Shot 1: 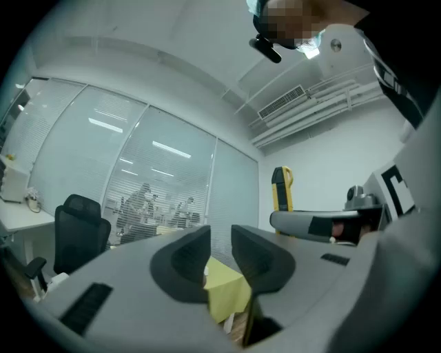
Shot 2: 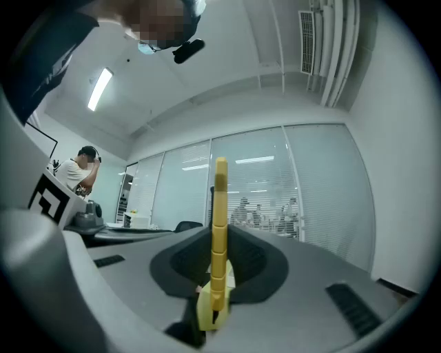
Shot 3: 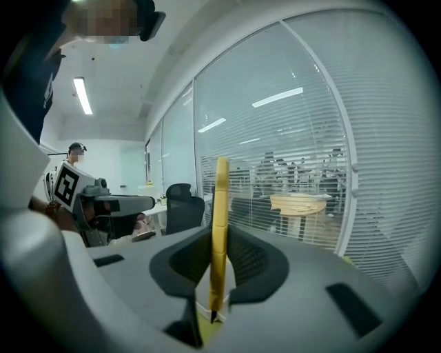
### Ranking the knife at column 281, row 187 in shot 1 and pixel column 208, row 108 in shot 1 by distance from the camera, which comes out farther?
Pixel column 208, row 108 in shot 1.

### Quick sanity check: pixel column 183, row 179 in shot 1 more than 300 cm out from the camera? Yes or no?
No.

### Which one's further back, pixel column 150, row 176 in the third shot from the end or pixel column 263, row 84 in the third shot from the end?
Pixel column 263, row 84 in the third shot from the end.

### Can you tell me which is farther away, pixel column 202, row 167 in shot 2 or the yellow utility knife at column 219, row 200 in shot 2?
Pixel column 202, row 167 in shot 2.

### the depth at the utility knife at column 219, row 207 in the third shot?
10.1 cm.

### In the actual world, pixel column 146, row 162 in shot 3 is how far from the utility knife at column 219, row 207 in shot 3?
382.1 cm.

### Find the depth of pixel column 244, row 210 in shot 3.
66.4 cm.

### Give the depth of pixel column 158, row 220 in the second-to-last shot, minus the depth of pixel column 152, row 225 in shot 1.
60.0 cm.

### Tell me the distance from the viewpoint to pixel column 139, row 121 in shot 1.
93.6 cm.

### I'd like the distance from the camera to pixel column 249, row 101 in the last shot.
57.1 cm.

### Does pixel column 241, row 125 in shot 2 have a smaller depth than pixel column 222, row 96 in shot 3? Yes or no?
No.

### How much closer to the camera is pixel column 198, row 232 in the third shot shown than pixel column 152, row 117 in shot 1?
95.0 cm.

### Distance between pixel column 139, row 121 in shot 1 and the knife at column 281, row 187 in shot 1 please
145.3 cm.

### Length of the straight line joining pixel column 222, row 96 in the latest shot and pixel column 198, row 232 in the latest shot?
92.8 cm.

